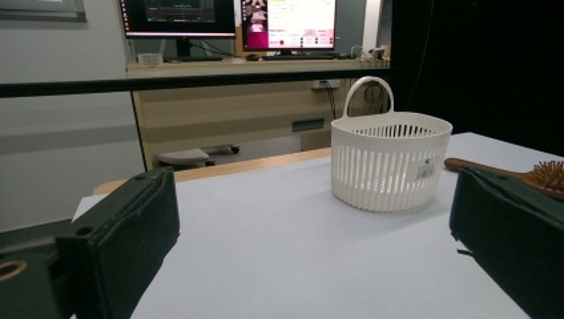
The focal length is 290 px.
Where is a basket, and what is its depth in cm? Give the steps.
Position in the image: (389, 145)
Opposite edges: (331, 133), (442, 162)
Apparent size = √((442 − 331)² + (162 − 133)²) = 115 px
Real size ≈ 14.1 cm
Depth = focal length × real size / apparent size = 290 × 14.1 / 115 = 35.6 cm
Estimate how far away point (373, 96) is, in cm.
183.6
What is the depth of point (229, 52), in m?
1.962
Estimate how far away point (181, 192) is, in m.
0.421
